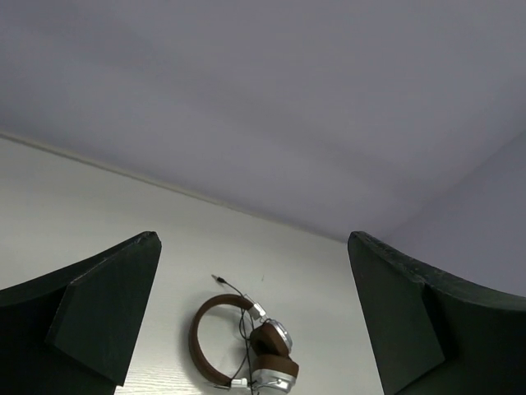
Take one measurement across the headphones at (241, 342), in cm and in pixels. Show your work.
Actual size ≈ 17.3 cm
Opposite edges: (189, 336), (291, 348)
Size in pixels = √((291 - 189)² + (348 - 336)²) = 103 px
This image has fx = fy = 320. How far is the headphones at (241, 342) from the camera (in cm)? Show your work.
Distance = focal length × actual size / size in pixels = 320 × 17.3 / 103 = 53.7 cm
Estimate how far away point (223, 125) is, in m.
0.67
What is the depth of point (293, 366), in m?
0.52
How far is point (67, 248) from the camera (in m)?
0.52
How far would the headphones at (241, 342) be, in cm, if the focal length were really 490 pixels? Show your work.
Distance = focal length × actual size / size in pixels = 490 × 17.3 / 103 = 82.3 cm
